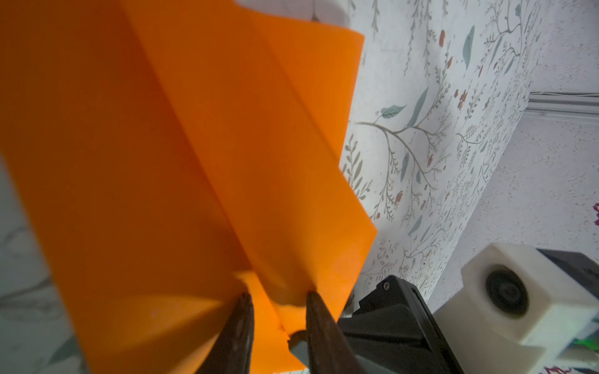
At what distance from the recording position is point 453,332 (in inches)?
5.33

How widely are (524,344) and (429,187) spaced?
15.2cm

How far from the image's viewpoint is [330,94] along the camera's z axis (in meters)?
0.083

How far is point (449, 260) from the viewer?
23.60 inches

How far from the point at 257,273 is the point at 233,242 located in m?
0.021

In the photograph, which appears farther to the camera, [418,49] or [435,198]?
[435,198]

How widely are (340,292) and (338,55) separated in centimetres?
10.5

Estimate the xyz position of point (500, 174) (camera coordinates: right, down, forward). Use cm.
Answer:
(59.0, -2.8, 56.0)

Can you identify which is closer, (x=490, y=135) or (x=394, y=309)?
(x=394, y=309)

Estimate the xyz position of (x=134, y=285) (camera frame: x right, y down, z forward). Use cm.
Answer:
(-4.3, 2.8, 6.1)

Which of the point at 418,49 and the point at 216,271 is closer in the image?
the point at 216,271

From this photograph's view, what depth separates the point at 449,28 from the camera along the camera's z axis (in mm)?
133

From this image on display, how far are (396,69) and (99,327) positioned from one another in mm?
157

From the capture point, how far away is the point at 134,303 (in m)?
0.063

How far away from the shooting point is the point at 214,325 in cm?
8.4

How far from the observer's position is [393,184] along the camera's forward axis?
0.158 metres

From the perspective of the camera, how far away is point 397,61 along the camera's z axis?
0.109 metres

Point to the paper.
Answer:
[194,162]
